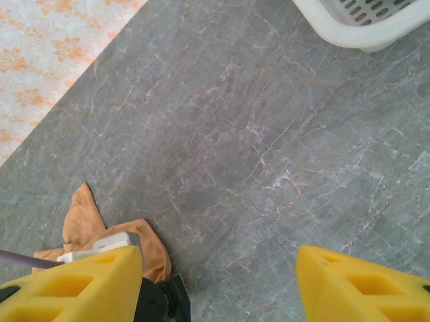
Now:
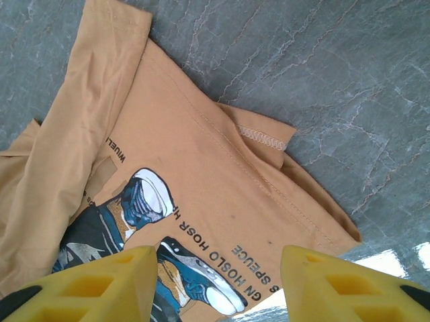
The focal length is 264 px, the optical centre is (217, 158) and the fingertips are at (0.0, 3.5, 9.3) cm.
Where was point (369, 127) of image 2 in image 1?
[370, 167]
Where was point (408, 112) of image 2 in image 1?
[395, 157]
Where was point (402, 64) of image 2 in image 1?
[387, 128]
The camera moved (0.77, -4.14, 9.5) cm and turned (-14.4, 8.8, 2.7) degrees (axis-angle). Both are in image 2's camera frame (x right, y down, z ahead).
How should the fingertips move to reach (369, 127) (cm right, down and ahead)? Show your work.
In image 1: (370, 167)
Lens distortion: small
Corrected for the turn = (370, 167) rotated by (14.4, -8.8, -2.7) degrees = (322, 95)
Shift in x = 322 - 369 = -47 px
Pixels from centre = 322 - 217 = 105 px
Depth = (focal length × move right - pixels from centre × move ahead) / shift = (264 × 0.77 - 105 × 9.5) / (-47) = (203.28 - 997.5) / (-47) = -794.22 / (-47) = 16.9 cm
Right of the camera ≈ 9.9 cm
Down from the camera ≈ -2.1 cm
Offset = (right, down, depth) - fingertips = (9.9, -2.1, 16.9) - (0.0, 3.5, 9.3) = (9.9, -5.6, 7.6) cm
Between the fingers? no
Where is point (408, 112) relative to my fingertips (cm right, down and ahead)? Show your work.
In image 1: (395, 157)
Lens distortion: small
Corrected for the turn = (395, 157) rotated by (14.4, -8.8, -2.7) degrees = (344, 85)
Shift in x = 344 - 408 = -64 px
Pixels from centre = 344 - 217 = 127 px
Depth = (focal length × move right - pixels from centre × move ahead) / shift = (264 × 0.77 - 127 × 9.5) / (-64) = (203.28 - 1206.5) / (-64) = -1003.22 / (-64) = 15.7 cm
Right of the camera ≈ 11.5 cm
Down from the camera ≈ -2.8 cm
Offset = (right, down, depth) - fingertips = (11.5, -2.8, 15.7) - (0.0, 3.5, 9.3) = (11.5, -6.3, 6.4) cm
Between the fingers? no
